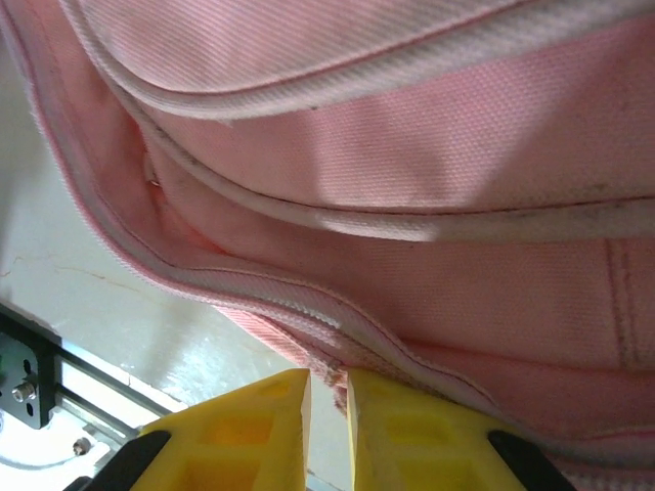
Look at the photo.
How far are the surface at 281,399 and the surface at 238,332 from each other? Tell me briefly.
I get 114mm.
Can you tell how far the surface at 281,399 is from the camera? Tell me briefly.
Depth: 76mm.
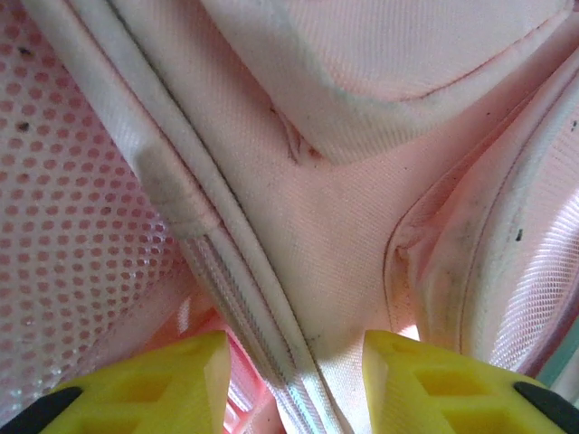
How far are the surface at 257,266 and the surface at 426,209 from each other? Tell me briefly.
I get 60mm.
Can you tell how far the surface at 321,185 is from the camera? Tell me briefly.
Depth: 87mm.
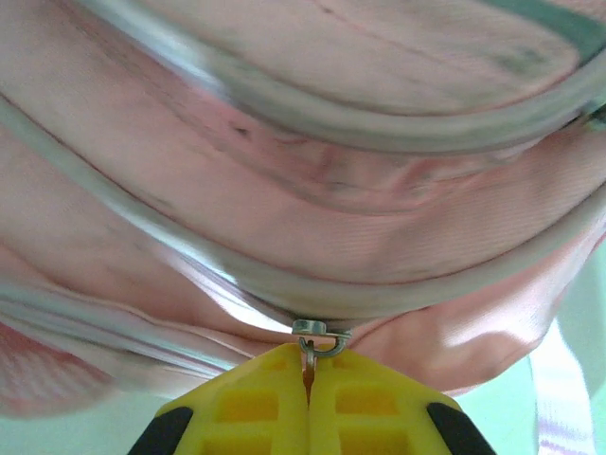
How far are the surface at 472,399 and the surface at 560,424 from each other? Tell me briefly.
I get 57mm.
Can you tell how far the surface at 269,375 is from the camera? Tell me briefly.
Depth: 75mm.
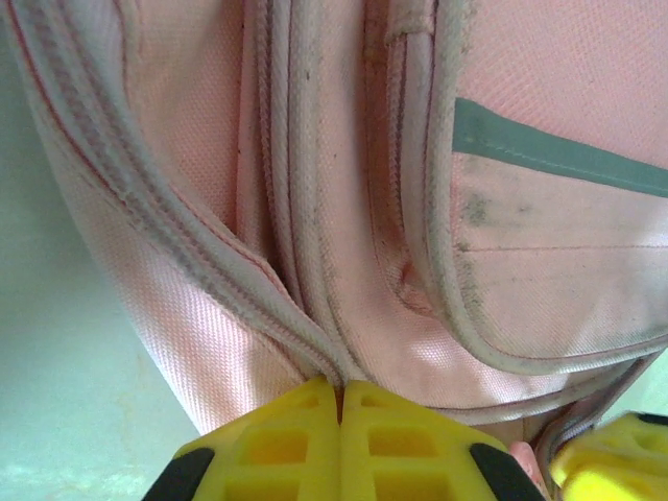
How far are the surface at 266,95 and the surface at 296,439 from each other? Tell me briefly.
I get 62mm.
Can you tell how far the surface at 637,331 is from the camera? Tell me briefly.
Depth: 142mm.
